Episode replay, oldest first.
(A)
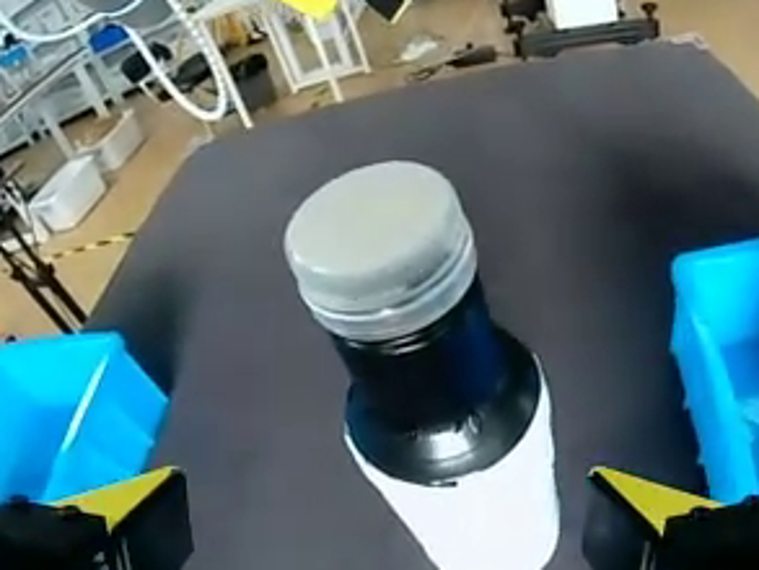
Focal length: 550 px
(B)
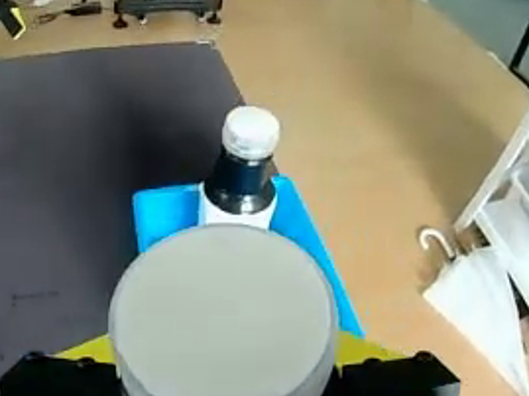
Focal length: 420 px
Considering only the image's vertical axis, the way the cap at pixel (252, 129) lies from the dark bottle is up.
